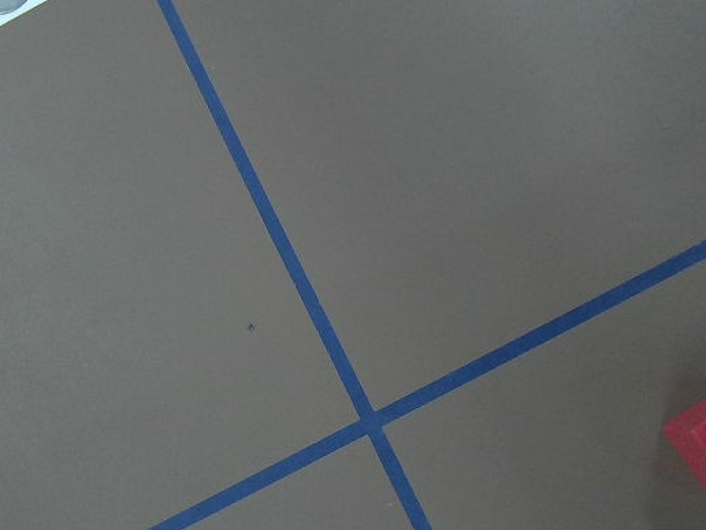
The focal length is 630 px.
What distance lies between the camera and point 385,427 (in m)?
0.403

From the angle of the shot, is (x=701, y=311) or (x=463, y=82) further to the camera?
(x=463, y=82)

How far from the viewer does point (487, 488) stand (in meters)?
0.389

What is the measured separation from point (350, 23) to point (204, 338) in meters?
0.248

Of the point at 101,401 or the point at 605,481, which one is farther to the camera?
the point at 101,401

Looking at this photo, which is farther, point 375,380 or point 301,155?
point 301,155

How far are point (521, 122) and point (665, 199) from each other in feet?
0.341

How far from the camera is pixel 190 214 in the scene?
0.448 metres

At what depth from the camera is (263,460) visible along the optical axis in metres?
0.409

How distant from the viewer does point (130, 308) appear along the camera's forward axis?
440mm

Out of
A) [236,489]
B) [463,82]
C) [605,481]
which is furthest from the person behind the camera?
[463,82]

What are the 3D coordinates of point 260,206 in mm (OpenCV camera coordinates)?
(-65, -41, 443)

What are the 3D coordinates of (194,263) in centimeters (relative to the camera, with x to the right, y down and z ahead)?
(-11.0, -0.1, 44.1)

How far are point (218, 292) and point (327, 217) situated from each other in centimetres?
9.1

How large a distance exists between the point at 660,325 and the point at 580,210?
8.6 cm

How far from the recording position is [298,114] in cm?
45.3

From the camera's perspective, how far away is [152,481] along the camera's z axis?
1.362 ft

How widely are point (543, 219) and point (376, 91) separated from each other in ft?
0.480

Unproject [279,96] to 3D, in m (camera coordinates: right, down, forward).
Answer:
(-0.053, -0.121, 0.457)

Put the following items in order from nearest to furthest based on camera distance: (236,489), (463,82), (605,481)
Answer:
(605,481)
(236,489)
(463,82)

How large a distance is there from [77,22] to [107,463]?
33.3 cm

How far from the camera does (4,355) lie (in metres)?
0.446

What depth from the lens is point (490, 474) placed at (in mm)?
390
